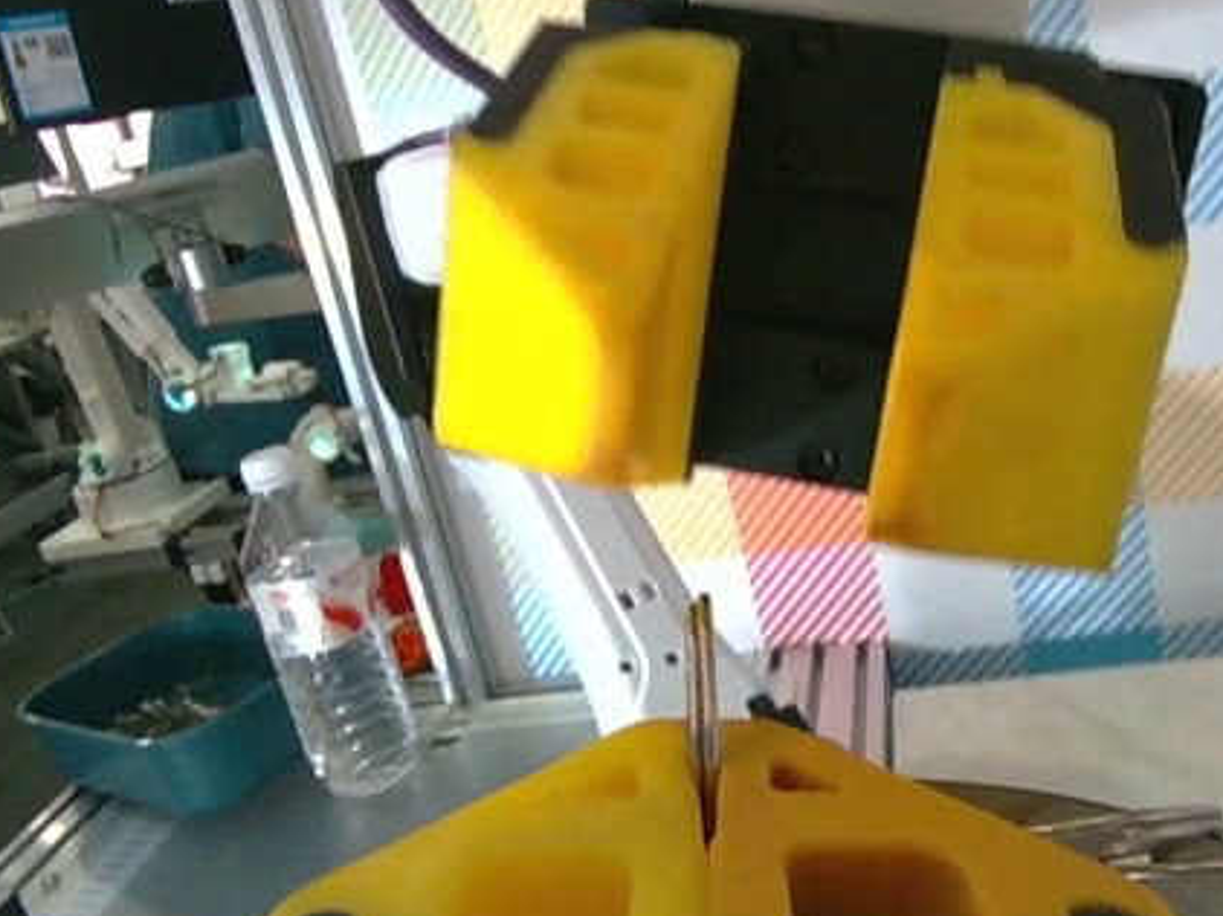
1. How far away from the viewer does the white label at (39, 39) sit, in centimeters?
75.4 cm
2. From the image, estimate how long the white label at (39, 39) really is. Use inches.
2.6 in
